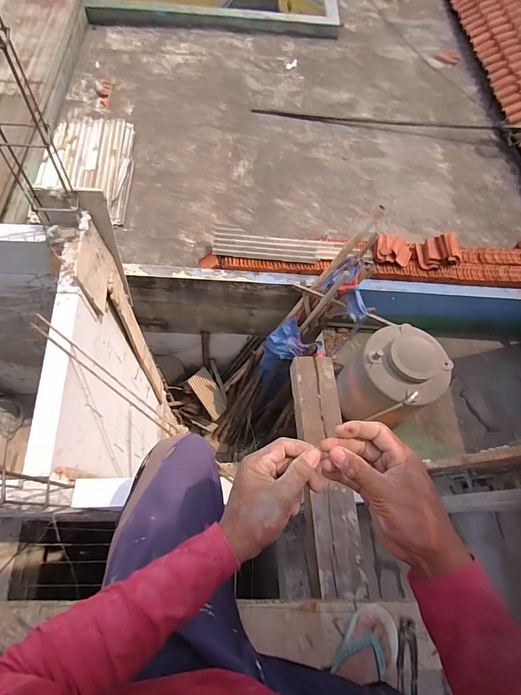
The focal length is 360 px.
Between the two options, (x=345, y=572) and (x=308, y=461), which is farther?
(x=345, y=572)

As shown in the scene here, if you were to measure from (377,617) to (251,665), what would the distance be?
43.1 centimetres

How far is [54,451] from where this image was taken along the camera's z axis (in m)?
0.952

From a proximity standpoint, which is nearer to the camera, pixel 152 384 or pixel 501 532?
pixel 501 532

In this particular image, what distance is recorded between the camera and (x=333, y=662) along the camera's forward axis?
2.293 feet

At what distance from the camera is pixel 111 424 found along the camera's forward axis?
159.5 cm

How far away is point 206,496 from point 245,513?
9.71 inches

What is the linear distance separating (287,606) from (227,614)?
35.2cm

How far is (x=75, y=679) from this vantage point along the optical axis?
10.68 inches

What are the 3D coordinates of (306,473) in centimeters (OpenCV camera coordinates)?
(4.7, 13.7, 37.6)

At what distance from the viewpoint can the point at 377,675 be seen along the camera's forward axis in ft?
2.200

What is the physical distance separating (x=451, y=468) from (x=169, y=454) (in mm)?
739

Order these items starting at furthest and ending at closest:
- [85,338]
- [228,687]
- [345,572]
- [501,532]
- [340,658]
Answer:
1. [85,338]
2. [501,532]
3. [345,572]
4. [340,658]
5. [228,687]

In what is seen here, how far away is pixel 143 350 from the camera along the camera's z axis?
2.157m

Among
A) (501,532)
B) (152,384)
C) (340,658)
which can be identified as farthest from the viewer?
(152,384)

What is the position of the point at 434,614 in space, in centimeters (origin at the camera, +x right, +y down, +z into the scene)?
(16.2, 25.3, 33.0)

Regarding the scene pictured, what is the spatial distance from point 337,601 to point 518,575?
0.463 metres

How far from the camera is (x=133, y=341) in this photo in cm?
189.6

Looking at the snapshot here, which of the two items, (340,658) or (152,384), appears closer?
(340,658)

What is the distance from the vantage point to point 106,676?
28.4cm

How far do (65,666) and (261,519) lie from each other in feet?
0.690

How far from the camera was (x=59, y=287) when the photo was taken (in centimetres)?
118.5

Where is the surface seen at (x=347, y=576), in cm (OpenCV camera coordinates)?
(20.6, 56.0, 83.8)
